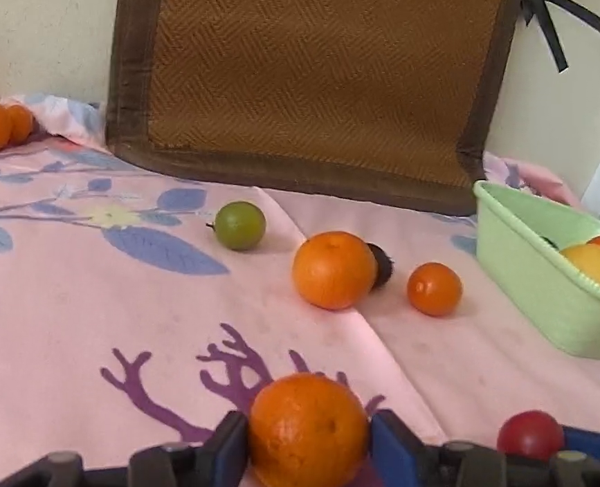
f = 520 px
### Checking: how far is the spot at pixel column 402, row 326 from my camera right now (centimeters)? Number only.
25

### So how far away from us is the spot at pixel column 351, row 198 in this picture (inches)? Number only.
17

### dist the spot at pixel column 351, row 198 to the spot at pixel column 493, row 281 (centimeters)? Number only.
14

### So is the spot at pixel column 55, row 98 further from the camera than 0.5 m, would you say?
no

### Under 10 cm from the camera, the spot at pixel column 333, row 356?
no

